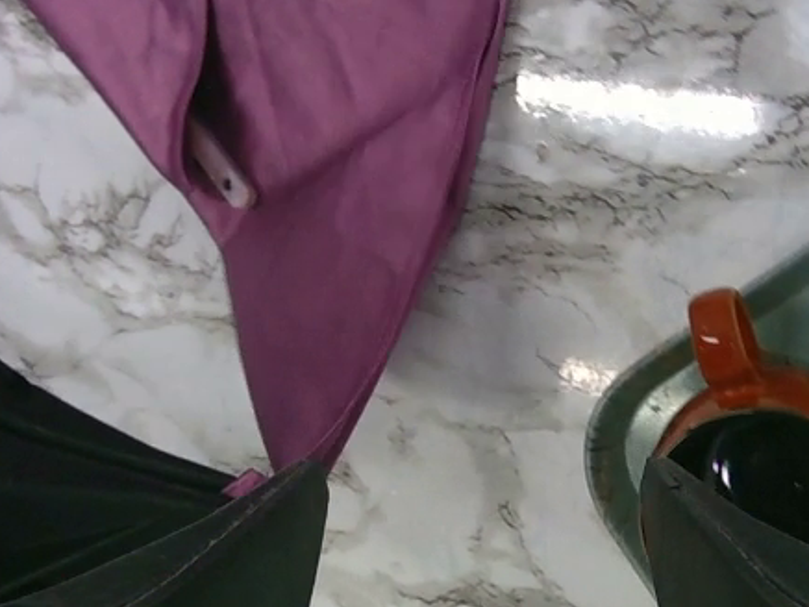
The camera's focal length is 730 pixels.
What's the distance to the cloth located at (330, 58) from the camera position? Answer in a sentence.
The cloth located at (330, 58) sits 30.3 cm from the camera.
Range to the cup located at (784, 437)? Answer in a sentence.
The cup located at (784, 437) has a depth from the camera of 20.2 cm.
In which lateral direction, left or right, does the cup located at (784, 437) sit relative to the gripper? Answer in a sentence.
Aligning the TCP with the cup located at (784, 437) requires a shift to the right.
